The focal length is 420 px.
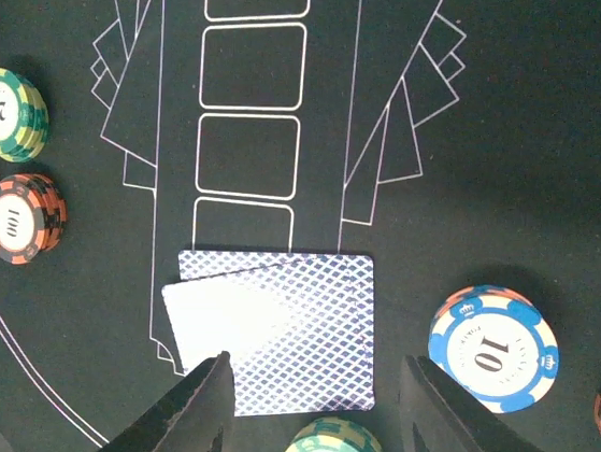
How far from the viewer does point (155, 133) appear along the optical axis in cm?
18.8

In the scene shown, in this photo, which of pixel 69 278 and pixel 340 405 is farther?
pixel 69 278

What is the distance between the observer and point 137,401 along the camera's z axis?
0.666ft

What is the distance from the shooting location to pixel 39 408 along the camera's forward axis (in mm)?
226

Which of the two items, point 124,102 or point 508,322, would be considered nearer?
point 508,322

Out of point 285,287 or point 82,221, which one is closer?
point 285,287

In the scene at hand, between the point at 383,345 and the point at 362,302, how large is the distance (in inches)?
0.73

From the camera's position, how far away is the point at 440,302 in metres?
0.154

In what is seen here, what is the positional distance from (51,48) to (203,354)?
16.3 cm

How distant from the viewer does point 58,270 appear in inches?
8.37

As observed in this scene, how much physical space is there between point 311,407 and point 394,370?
0.039 meters

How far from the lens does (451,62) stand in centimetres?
14.7

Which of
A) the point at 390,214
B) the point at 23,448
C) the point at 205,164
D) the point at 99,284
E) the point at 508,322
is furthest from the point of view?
the point at 23,448

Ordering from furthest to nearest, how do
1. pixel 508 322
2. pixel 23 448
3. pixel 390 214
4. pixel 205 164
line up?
pixel 23 448
pixel 205 164
pixel 390 214
pixel 508 322

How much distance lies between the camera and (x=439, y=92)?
14.9 cm

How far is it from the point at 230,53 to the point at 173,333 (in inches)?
4.93

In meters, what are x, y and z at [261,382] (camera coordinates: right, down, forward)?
(-0.016, 0.067, 0.178)

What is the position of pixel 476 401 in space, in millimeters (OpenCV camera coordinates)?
(29, 28, 67)

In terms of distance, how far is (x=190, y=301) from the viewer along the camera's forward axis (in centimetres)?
18.6

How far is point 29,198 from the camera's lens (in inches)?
7.75

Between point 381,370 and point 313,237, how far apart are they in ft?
0.192

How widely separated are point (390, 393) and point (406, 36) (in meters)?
0.134

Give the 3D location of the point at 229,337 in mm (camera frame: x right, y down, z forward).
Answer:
(-31, 48, 181)
